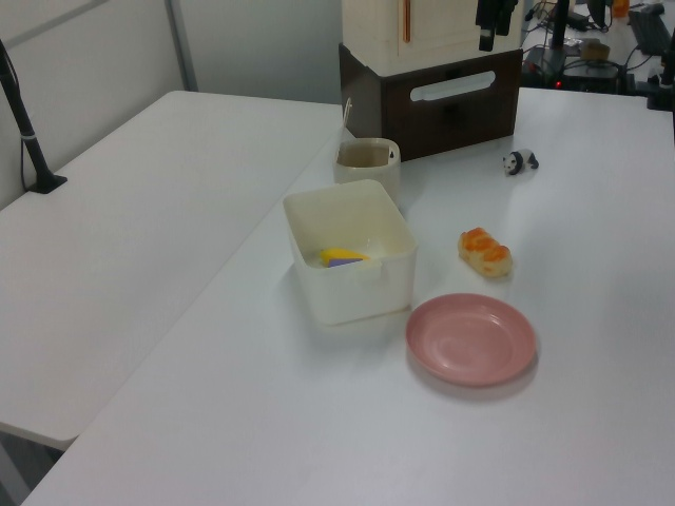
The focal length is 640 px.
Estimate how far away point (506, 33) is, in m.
1.11
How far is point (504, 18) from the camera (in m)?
1.10
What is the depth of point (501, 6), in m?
1.01
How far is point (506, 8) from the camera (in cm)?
108.9
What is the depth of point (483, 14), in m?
1.02
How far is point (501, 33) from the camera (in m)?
1.11
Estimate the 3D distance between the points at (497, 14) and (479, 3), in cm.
4.0
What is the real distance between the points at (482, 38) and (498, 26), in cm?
10.0
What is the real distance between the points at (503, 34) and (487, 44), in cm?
10.0
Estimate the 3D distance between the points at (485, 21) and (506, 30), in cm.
12.2
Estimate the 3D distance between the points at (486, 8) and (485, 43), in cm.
6.0
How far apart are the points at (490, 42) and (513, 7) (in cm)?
9.9
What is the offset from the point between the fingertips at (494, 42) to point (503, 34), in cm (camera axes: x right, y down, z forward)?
2.3, -2.4, 2.8
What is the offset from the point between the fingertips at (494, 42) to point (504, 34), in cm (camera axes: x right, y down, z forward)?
2.5, -2.3, 2.7
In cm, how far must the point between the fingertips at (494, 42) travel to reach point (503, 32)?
4.4
